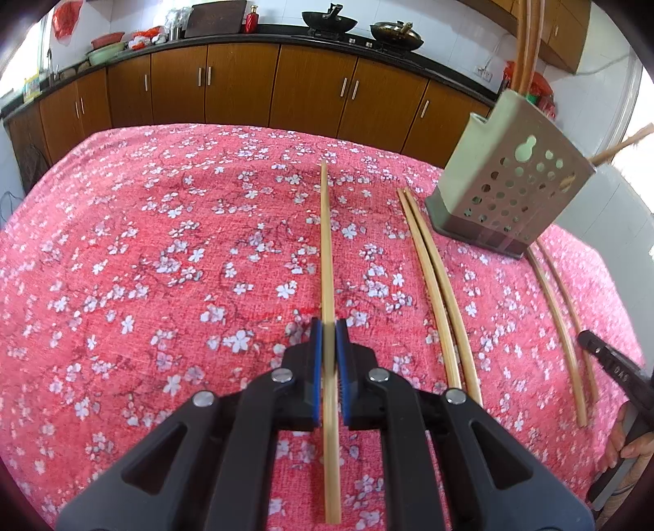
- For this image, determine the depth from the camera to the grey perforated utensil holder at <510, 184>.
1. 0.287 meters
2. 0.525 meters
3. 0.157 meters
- 3.
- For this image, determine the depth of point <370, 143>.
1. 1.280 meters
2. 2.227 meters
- 1.
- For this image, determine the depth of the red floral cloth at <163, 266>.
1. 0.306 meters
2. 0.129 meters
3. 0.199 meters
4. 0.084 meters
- 2.
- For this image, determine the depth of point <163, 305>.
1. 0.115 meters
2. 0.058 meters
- 1.
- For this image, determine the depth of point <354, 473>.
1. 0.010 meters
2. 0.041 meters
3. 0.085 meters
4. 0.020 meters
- 3.
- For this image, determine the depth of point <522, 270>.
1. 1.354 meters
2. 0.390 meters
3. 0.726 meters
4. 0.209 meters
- 4.
